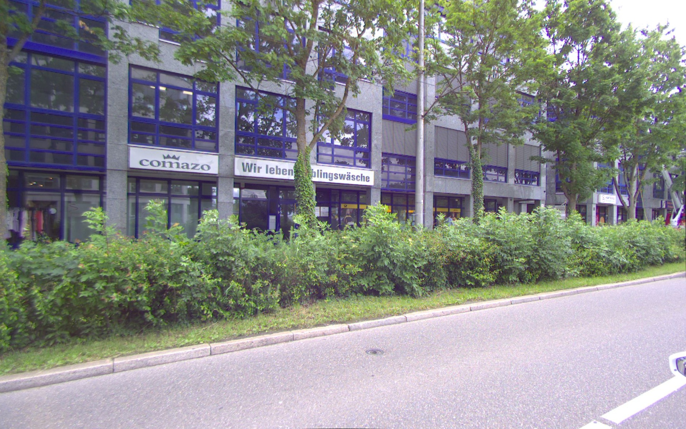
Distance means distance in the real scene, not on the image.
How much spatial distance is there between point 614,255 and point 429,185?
10.8 meters

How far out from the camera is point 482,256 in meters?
7.60

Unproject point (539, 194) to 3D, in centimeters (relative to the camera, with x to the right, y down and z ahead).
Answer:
(1418, -160, 2575)

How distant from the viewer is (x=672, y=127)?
24139mm

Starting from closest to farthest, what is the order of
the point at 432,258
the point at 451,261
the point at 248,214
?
the point at 432,258 → the point at 451,261 → the point at 248,214

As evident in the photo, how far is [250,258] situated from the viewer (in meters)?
5.28

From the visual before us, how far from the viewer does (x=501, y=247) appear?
8074mm

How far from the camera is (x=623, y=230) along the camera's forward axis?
36.8 ft

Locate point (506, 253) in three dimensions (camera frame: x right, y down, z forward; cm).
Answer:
(362, 79, 792)

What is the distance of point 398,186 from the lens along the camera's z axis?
19.7 metres

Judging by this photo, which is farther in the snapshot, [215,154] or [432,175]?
[432,175]

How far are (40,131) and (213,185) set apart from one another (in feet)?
21.1

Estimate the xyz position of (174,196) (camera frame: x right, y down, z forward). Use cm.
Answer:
(-784, -89, 1611)

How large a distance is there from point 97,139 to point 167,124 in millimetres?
2356

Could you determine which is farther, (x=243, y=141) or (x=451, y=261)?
(x=243, y=141)

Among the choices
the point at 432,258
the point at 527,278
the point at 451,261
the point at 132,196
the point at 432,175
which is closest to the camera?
the point at 432,258

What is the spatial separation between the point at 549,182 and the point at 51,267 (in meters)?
35.0

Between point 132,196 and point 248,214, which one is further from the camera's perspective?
point 248,214

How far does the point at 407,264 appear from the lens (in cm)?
654

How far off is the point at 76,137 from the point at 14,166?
3010mm

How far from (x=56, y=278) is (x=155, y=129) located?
10754 mm

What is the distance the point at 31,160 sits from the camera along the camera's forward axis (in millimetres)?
11671

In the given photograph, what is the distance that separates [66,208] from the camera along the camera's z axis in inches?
545
